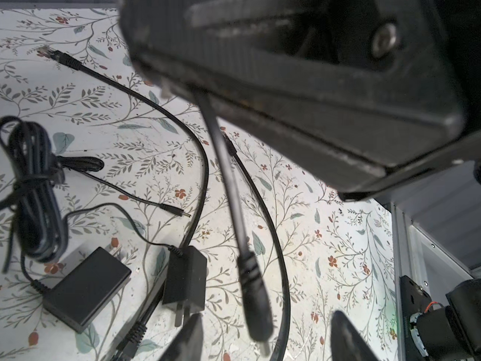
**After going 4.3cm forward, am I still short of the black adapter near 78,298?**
yes

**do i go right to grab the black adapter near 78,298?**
no

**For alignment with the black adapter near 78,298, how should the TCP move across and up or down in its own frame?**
left: 13.8cm and down: 6.8cm

